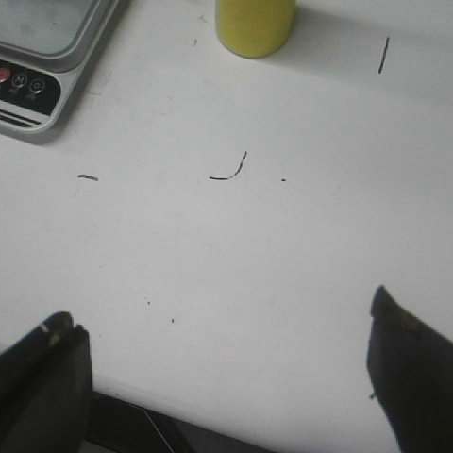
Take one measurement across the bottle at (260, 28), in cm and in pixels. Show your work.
True size ≈ 5.9 cm
Edges: (216, 28), (290, 28)
Apparent size = 290 - 216 = 74 px
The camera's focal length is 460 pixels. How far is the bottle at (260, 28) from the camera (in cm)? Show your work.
Distance = focal length * true size / apparent size = 460 * 5.9 / 74 = 36.7 cm
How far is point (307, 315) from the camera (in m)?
0.32
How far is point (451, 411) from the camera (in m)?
0.08
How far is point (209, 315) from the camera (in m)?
0.32
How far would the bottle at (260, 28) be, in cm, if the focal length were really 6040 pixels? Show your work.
Distance = focal length * true size / apparent size = 6040 * 5.9 / 74 = 481.6 cm
